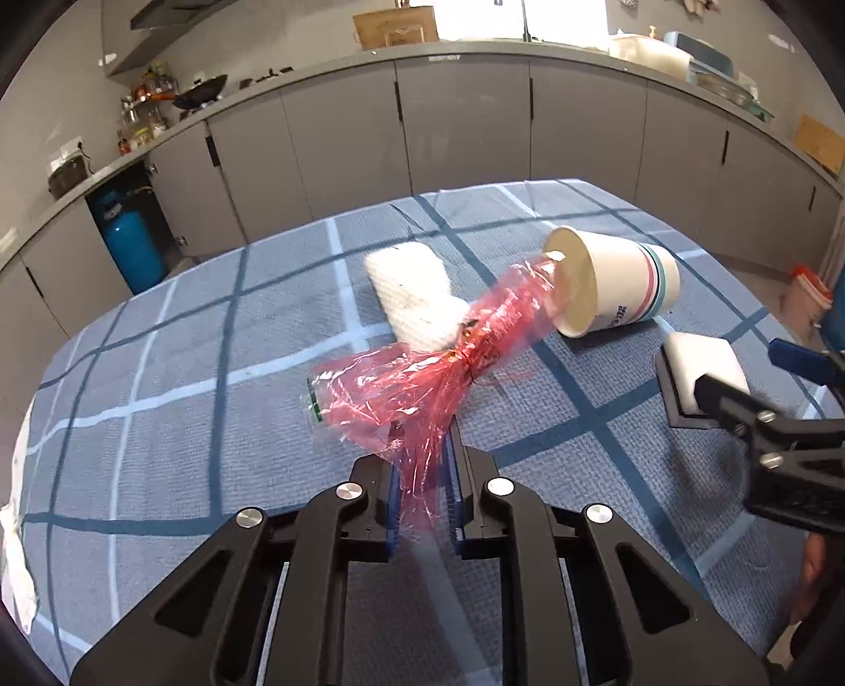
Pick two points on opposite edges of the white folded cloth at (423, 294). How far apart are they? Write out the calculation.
Actual size: about 4.6 cm
Edges: (384, 311), (450, 283)
Apparent size = sqrt((450 - 384)^2 + (311 - 283)^2) = 72 px
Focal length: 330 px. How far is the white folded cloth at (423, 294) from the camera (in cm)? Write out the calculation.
Depth = focal length * actual size / apparent size = 330 * 4.6 / 72 = 21.1 cm
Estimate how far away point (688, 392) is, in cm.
12.5
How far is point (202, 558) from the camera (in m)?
0.047
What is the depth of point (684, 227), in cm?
94.3
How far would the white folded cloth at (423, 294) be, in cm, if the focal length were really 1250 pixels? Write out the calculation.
Depth = focal length * actual size / apparent size = 1250 * 4.6 / 72 = 79.9 cm
